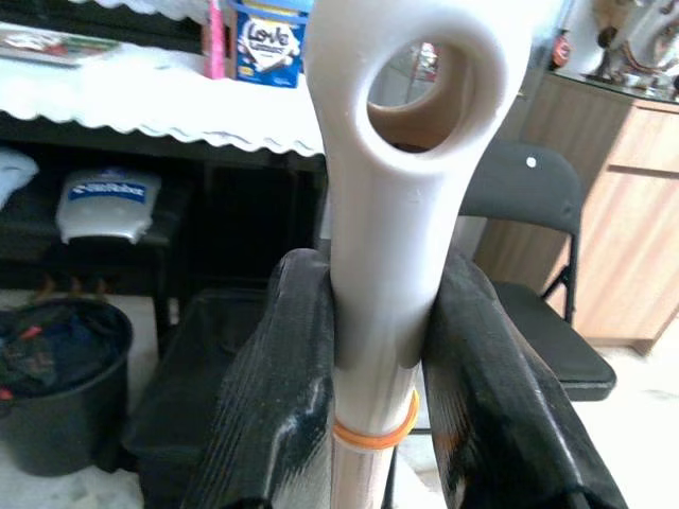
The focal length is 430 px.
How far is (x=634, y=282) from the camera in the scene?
1.32 meters

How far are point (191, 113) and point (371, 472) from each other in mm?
800

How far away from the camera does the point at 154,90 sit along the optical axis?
76.3 cm

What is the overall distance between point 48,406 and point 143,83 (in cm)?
60.8

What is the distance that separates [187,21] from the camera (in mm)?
941

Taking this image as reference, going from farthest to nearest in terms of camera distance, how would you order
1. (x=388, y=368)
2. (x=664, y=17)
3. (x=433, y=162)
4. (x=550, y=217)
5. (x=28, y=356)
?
(x=664, y=17) > (x=550, y=217) > (x=28, y=356) > (x=388, y=368) > (x=433, y=162)

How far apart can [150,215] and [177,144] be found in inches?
6.38

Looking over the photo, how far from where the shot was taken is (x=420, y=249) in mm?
69

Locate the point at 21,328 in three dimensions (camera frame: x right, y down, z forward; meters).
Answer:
(-0.629, 0.134, 0.839)

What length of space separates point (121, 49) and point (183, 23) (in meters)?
0.15

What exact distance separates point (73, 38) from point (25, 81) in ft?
0.62

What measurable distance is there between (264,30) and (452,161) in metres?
0.87

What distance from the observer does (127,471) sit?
2.931ft

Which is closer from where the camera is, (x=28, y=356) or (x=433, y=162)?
(x=433, y=162)

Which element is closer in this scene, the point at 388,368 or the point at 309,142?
the point at 388,368

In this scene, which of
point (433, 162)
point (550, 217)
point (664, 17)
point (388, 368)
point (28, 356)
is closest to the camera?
point (433, 162)

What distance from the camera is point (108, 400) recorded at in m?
0.85

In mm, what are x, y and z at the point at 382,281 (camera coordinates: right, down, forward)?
(7, 4, 72)

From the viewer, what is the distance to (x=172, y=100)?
0.77 metres

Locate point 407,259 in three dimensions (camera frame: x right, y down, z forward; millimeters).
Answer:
(11, 0, 69)

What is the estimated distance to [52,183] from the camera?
89.4cm

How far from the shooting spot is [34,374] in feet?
2.59

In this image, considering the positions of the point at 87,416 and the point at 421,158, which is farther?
the point at 87,416
